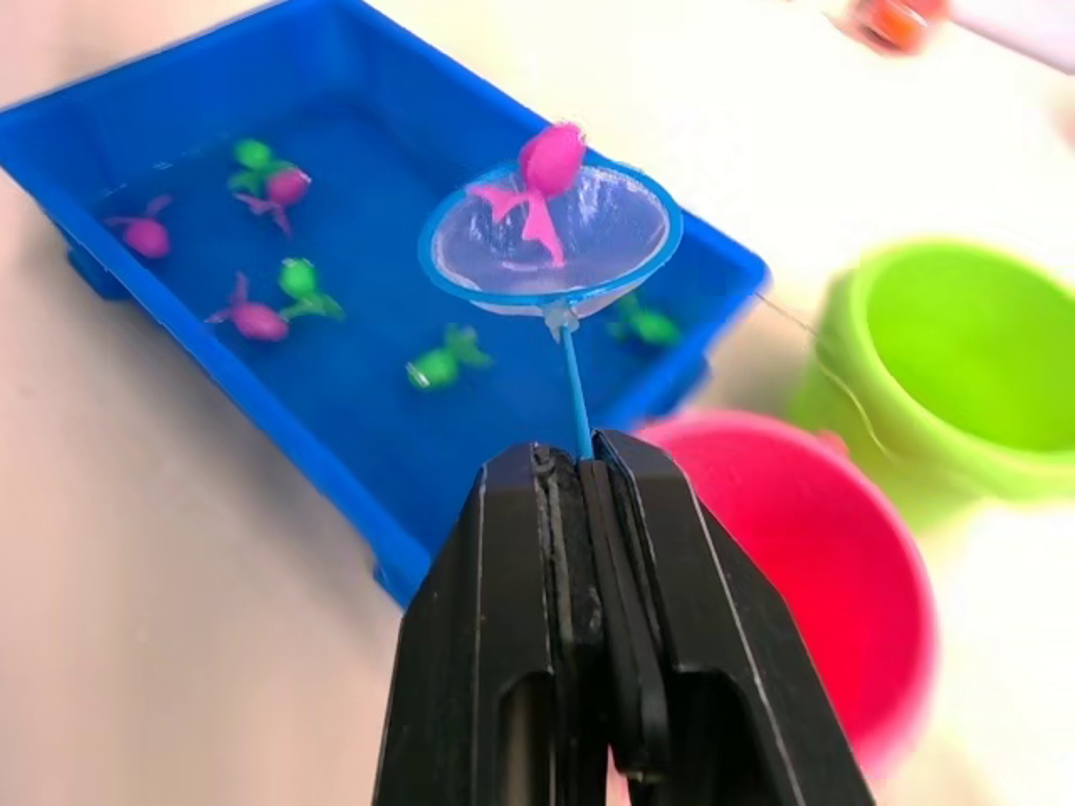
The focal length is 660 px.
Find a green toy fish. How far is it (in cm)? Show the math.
Location: (296, 276)
Opposite edges: (310, 260), (312, 312)
Apparent size = sqrt((312 - 310)^2 + (312 - 260)^2) = 52 px
Real size ≈ 2.6 cm
Depth = focal length * real size / apparent size = 660 * 2.6 / 52 = 33.0 cm
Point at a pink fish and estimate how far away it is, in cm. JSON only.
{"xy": [550, 160], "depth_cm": 19.7}
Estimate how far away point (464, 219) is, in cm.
20.1
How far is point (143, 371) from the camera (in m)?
0.305
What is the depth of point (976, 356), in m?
0.274
